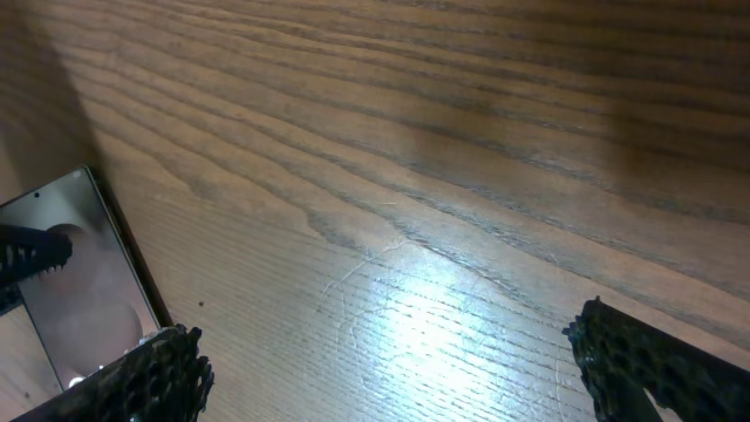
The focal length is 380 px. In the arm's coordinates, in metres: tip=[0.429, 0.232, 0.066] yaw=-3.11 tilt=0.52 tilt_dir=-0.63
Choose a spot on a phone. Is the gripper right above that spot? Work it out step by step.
Phone: pixel (95, 304)
Where the gripper would land: (443, 273)
Gap right in the image ≈ -0.229 m
Gap up in the image ≈ -0.047 m
Image right, in the arm's axes = (cos(yaw), sin(yaw)) = (cos(-3.11), sin(-3.11)) = (-1.000, -0.032)
Image up, in the arm's axes = (-sin(yaw), cos(yaw)) = (0.032, -1.000)
Move = gap right · image right + gap up · image up = -0.229 · (-1.000, -0.032) + (-0.047) · (0.032, -1.000) = (0.227, 0.054) m
Goal = tip + move = (0.429, 0.232) + (0.227, 0.054) = (0.656, 0.286) m
Distance to move = √(0.227² + 0.054²) = 0.233 m
Lined up (within 0.02 m)? 0.233 ≥ 0.02, so no
